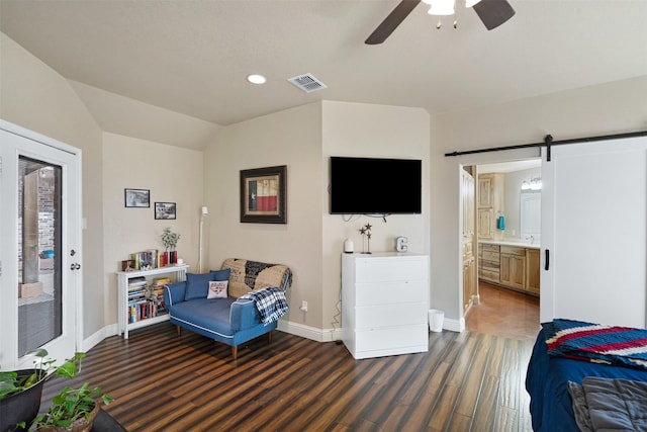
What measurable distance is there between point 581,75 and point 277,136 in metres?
3.16

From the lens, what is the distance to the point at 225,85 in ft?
9.75

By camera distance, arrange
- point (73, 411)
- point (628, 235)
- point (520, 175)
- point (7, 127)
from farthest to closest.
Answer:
point (520, 175) → point (628, 235) → point (7, 127) → point (73, 411)

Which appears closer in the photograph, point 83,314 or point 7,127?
point 7,127

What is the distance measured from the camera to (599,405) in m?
1.12

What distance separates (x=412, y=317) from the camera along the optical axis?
3072mm

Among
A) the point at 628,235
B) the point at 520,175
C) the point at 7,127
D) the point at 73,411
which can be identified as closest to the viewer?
the point at 73,411

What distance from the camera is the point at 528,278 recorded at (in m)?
5.15

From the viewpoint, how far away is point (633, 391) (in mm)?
1197

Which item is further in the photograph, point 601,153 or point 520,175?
point 520,175

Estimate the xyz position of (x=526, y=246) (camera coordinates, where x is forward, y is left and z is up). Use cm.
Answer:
(520, -359, -54)

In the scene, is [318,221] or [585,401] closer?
[585,401]

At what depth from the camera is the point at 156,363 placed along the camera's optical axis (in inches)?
112

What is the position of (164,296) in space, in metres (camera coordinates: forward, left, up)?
(3.54, 1.92, -0.98)

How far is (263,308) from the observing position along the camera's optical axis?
10.0 ft

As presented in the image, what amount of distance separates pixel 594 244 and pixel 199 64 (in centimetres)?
409

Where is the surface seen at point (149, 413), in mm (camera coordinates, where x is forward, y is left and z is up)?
(2119, 1259, -1423)

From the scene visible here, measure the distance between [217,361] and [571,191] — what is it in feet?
12.9

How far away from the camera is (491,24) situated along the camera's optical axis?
5.21ft

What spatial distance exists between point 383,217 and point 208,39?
2.45m

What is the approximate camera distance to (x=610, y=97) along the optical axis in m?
2.85

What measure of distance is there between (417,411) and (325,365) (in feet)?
3.09

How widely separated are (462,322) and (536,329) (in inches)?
37.0
